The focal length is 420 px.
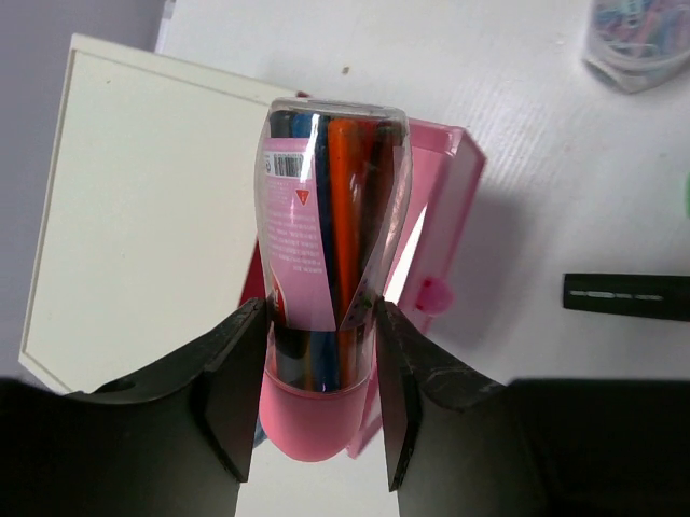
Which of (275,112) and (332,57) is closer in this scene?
(275,112)

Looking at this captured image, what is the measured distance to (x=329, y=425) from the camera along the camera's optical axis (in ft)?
0.491

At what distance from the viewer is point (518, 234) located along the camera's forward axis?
0.973 ft

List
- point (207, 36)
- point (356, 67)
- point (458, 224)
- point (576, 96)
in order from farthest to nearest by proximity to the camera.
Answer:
point (207, 36) > point (356, 67) > point (576, 96) > point (458, 224)

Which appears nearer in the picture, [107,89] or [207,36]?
[107,89]

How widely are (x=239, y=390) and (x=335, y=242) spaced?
0.048 metres

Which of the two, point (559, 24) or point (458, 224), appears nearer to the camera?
point (458, 224)

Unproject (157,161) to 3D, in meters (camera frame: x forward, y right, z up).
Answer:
(0.226, -0.096, 0.055)

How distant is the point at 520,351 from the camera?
301mm

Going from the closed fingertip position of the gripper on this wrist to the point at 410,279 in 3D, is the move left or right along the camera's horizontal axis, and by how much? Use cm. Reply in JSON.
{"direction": "right", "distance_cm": 3.6}

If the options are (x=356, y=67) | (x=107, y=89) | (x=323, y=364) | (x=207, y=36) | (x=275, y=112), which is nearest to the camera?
(x=275, y=112)

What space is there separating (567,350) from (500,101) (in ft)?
0.587

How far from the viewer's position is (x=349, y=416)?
0.499 feet

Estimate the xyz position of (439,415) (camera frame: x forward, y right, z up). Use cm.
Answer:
(5.5, 1.3, -2.0)

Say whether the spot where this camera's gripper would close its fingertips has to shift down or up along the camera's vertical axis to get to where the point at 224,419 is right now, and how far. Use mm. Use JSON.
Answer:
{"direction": "down", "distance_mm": 18}

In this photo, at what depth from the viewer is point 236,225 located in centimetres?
20.5

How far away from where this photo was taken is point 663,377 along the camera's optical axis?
26.3cm

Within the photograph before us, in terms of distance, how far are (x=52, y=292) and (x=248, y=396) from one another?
0.764 feet

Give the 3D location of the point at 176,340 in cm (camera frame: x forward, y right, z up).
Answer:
(23.0, -8.7, -4.3)

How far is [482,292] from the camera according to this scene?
310mm

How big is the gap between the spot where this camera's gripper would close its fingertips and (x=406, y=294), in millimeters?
51

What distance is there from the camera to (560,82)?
0.279 meters

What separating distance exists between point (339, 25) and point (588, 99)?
0.657ft

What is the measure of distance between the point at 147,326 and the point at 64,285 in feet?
0.265

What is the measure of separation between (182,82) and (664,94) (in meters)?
0.281

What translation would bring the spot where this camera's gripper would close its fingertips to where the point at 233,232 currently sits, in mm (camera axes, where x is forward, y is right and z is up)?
(57, -45, 32)

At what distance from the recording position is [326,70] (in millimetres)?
356
